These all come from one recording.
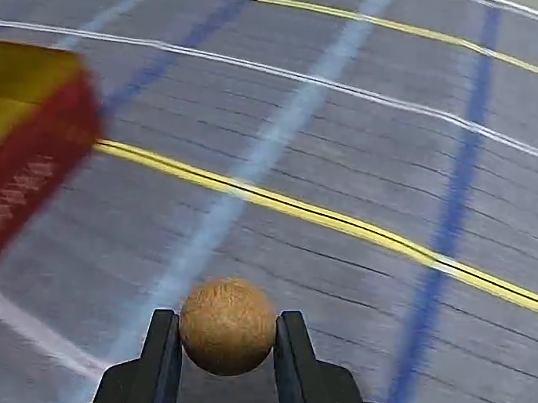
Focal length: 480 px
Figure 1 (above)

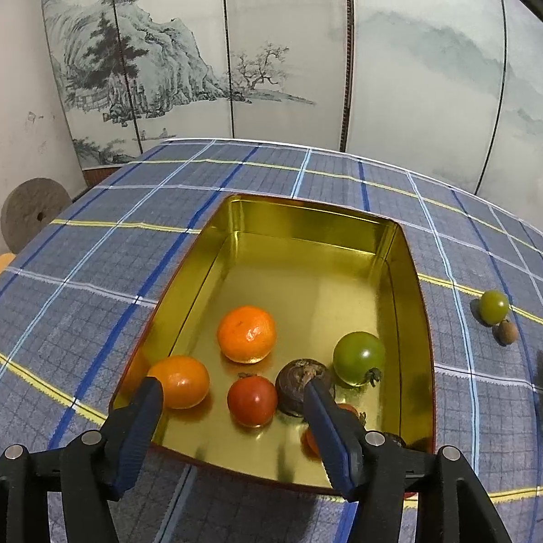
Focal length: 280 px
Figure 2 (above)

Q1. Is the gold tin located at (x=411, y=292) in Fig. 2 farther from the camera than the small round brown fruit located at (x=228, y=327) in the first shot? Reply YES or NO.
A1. YES

